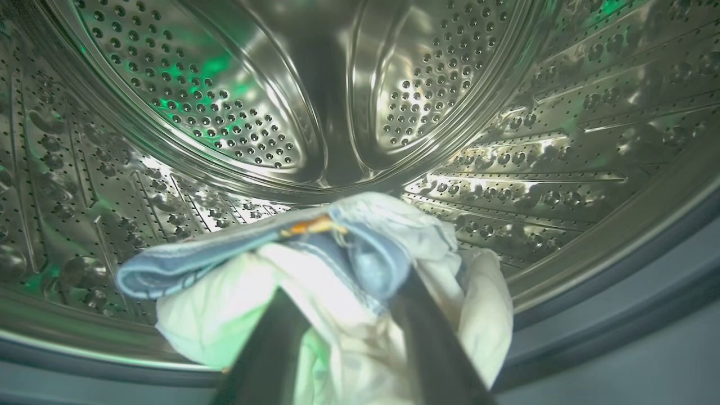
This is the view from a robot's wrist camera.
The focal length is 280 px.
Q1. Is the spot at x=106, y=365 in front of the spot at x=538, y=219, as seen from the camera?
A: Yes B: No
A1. A

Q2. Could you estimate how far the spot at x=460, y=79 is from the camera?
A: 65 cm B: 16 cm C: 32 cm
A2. C

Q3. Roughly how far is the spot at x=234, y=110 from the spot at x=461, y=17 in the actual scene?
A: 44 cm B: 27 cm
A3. B

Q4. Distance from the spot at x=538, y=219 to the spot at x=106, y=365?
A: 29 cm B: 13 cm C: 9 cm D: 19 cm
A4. A

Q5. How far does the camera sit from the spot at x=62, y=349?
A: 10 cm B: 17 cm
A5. A

